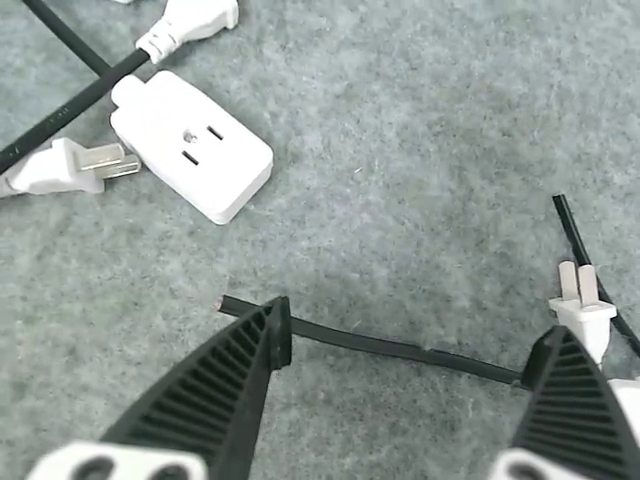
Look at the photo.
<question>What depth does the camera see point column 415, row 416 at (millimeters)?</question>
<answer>~169 mm</answer>
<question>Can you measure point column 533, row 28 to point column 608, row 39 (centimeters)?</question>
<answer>~4.1 cm</answer>
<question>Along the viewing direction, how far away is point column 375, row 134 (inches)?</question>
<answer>~7.3 in</answer>
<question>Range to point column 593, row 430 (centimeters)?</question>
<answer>~8.1 cm</answer>
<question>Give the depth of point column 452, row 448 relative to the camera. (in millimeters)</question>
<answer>~169 mm</answer>
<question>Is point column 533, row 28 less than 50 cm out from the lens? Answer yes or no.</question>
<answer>yes</answer>
